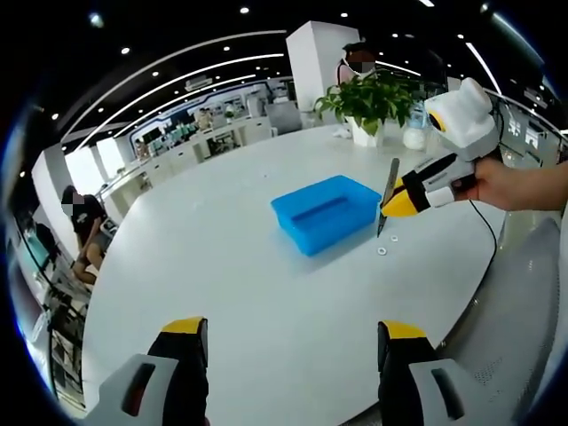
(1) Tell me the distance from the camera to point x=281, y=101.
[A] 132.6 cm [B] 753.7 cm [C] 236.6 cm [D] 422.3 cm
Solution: C
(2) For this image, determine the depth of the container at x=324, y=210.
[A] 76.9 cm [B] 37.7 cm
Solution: B
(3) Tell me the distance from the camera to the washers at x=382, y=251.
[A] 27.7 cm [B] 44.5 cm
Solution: A
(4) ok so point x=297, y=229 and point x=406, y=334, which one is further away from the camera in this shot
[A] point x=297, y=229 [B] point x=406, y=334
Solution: A
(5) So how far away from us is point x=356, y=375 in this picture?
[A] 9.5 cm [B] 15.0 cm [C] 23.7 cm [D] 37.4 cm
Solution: B
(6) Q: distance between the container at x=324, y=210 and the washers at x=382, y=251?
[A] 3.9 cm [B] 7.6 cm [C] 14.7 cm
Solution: C
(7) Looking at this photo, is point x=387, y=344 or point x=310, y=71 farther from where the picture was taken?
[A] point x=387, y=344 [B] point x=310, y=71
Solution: B
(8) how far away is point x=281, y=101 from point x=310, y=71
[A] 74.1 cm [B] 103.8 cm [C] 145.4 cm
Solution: A
